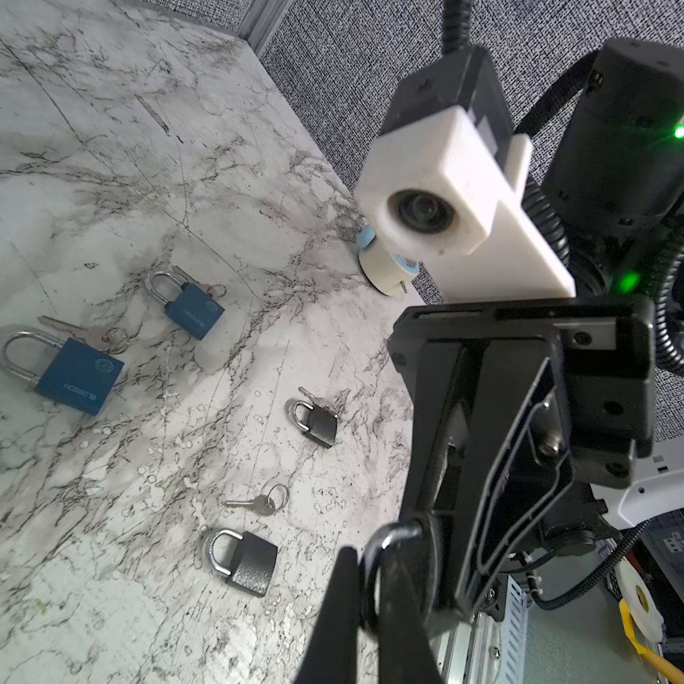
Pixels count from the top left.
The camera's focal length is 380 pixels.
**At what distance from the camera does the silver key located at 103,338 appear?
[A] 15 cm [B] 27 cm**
B

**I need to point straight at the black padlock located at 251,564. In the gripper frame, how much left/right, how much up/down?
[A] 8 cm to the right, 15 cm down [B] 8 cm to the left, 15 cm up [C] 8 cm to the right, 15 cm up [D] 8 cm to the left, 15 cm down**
D

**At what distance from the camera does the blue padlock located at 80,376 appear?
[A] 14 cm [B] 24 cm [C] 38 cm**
B

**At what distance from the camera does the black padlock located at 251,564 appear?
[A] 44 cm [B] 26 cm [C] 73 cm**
B

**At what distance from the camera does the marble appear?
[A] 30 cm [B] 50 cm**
A

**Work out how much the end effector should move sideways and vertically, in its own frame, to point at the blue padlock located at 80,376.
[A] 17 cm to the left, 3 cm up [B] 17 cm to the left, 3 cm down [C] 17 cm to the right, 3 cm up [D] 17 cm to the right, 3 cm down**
B

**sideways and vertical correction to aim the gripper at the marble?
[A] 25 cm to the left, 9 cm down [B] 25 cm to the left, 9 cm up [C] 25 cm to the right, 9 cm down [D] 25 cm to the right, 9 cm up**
B

